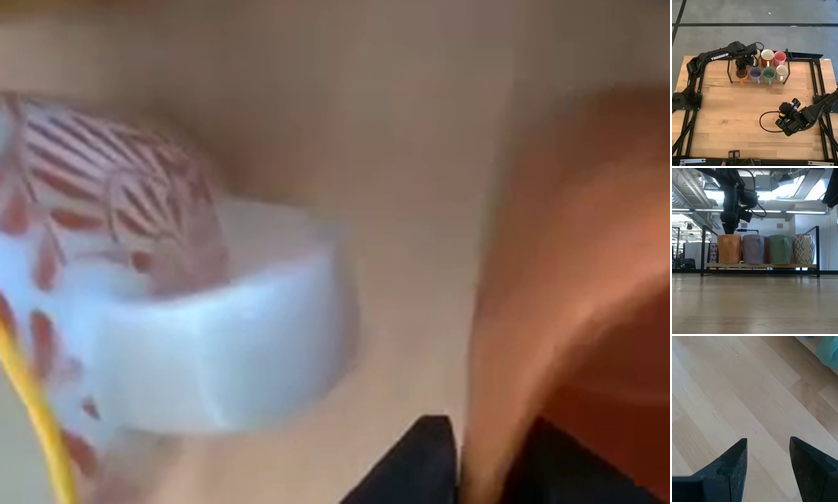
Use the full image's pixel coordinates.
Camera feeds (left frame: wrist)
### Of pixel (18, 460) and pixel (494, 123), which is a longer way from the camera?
Pixel (494, 123).

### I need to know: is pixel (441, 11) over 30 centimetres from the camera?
No.

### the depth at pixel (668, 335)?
16.6 centimetres.

